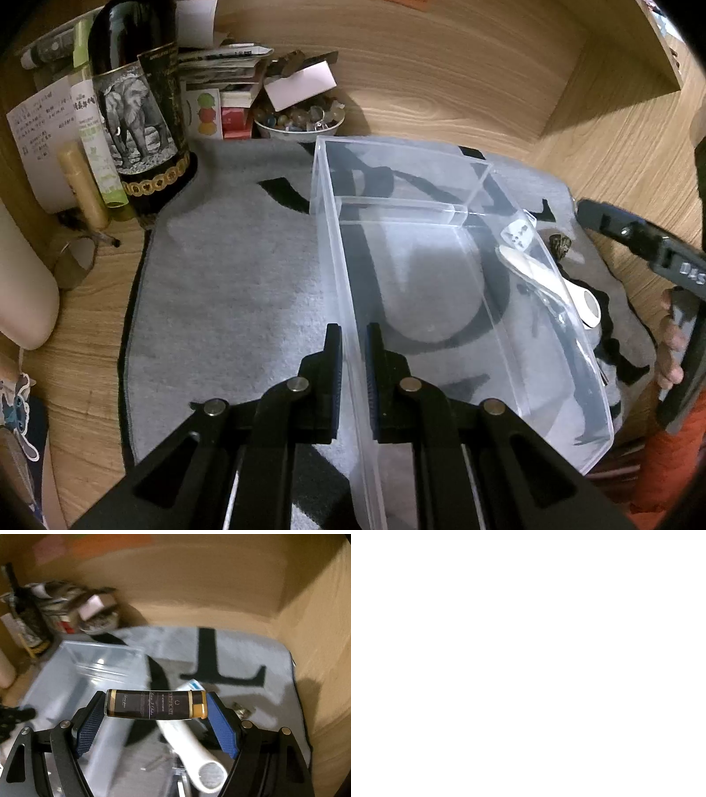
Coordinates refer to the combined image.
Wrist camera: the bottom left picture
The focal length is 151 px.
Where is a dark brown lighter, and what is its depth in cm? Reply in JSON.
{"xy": [156, 704], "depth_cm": 10.8}
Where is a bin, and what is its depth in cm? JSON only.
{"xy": [91, 670], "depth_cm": 27.9}
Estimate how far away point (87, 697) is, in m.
0.25
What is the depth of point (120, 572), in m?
0.32
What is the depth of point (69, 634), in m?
0.34
